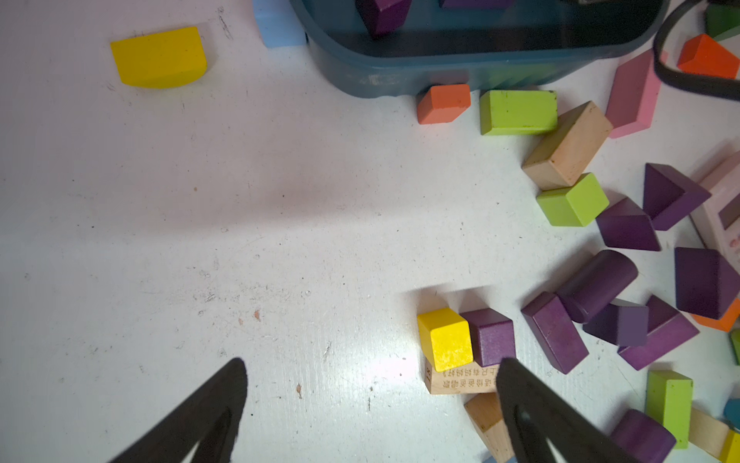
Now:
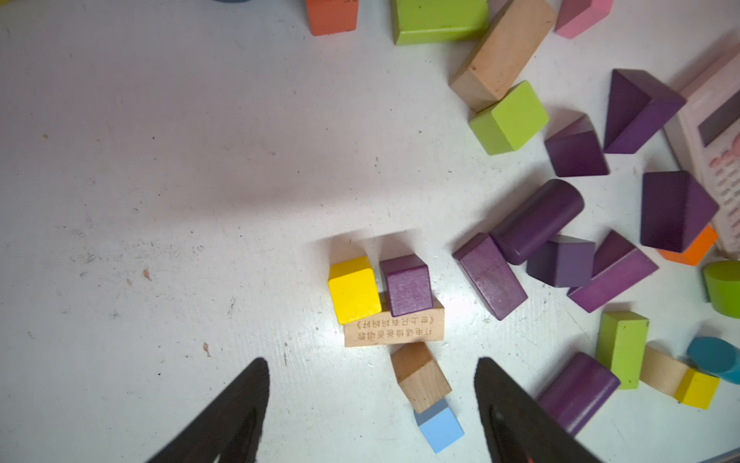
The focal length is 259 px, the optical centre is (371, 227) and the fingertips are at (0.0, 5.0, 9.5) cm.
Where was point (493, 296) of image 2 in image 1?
[560, 351]
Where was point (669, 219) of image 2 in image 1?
[701, 288]
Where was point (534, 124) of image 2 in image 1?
[598, 206]
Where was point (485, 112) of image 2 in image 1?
[557, 193]
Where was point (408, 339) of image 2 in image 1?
[486, 389]
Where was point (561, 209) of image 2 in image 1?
[621, 276]
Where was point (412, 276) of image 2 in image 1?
[500, 330]
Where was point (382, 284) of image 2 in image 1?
[472, 336]
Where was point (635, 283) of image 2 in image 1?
[679, 345]
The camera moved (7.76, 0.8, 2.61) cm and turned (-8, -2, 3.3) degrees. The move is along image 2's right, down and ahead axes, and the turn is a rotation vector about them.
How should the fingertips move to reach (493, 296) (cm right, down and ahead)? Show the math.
Same point in image 1: (560, 351)
Lens distortion: small
With the camera's turn undone = (560, 351) rotated by (8, 2, -3.3) degrees = (570, 301)
Shift in x = 570 - 493 = 77 px
Pixels from centre = 570 - 371 = 199 px
Depth = (focal length · move right - pixels from centre · move ahead) / shift = (259 · 7.76 - 199 · 2.61) / 77 = (2009.84 - 519.39) / 77 = 1490.45 / 77 = 19.4 cm
Right of the camera ≈ 9.2 cm
Down from the camera ≈ 4.8 cm
From the fingertips = (right, down, depth) - fingertips = (9.2, 4.8, 19.4) - (0.0, 5.0, 9.5) = (9.2, -0.2, 9.9) cm
Would closing now pinch that exact spot? no
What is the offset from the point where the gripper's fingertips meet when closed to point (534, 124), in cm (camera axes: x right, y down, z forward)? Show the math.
Same point in image 1: (598, 206)
Lens distortion: small
With the camera's turn undone = (598, 206) rotated by (8, 2, -3.3) degrees = (618, 153)
Shift in x = 618 - 534 = 84 px
Pixels from centre = 618 - 371 = 247 px
Depth = (focal length · move right - pixels from centre · move ahead) / shift = (259 · 7.76 - 247 · 2.61) / 84 = (2009.84 - 644.67) / 84 = 1365.17 / 84 = 16.3 cm
Right of the camera ≈ 10.3 cm
Down from the camera ≈ -6.0 cm
From the fingertips = (right, down, depth) - fingertips = (10.3, -6.0, 16.3) - (0.0, 5.0, 9.5) = (10.3, -11.0, 6.8) cm
Would closing now pinch that exact spot? no
